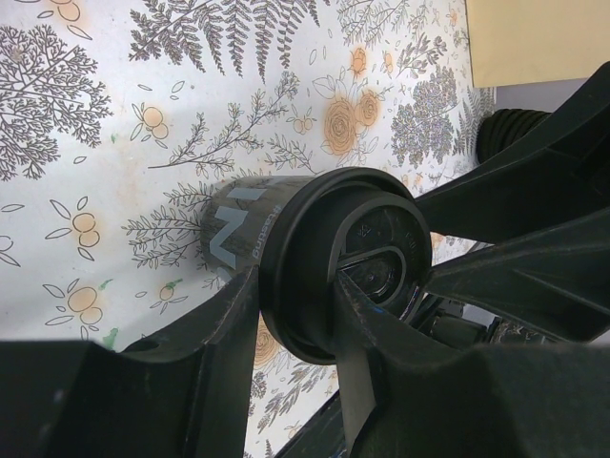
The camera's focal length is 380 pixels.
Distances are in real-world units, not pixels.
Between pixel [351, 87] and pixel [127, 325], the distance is 23.4 cm.
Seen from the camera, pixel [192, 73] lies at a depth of 19.9 cm.
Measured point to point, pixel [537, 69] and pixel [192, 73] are 40.4 cm apart.
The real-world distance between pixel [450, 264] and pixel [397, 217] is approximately 3.3 cm.
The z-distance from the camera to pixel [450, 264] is 16.4 cm.
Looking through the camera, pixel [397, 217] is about 15.7 cm away.
